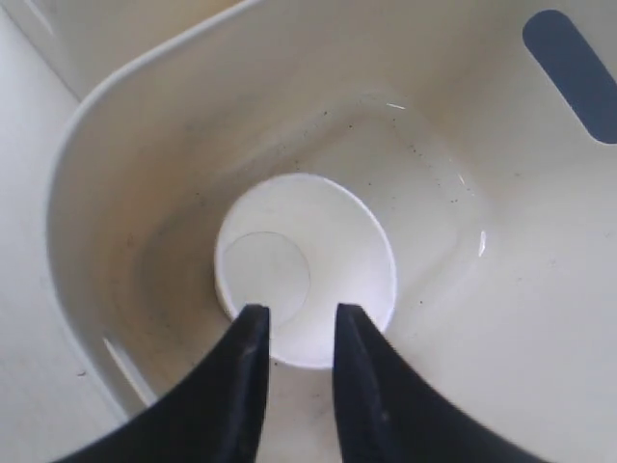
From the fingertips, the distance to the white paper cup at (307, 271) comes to 13.5 cm.
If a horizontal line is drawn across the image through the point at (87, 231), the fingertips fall below it.
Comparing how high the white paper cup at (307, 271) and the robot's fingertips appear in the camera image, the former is higher.
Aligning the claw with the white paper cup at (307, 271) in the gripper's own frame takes 0.2 cm to the right and 4.7 cm down.
